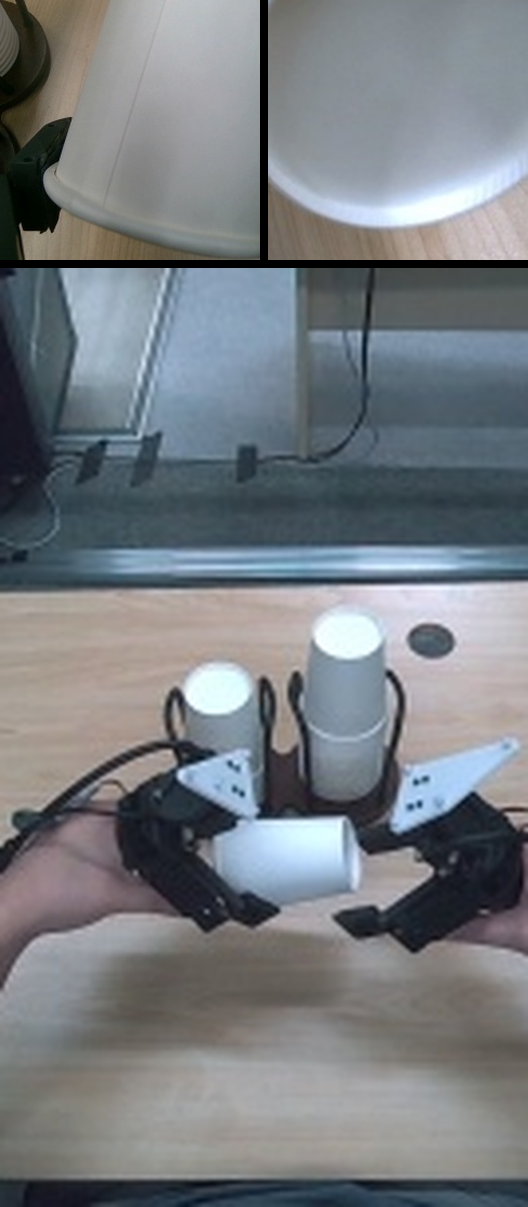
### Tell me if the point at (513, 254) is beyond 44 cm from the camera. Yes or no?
No

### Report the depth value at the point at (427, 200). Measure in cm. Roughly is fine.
11 cm

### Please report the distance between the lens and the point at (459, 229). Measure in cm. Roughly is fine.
20 cm

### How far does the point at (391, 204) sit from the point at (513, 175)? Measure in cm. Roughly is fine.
3 cm

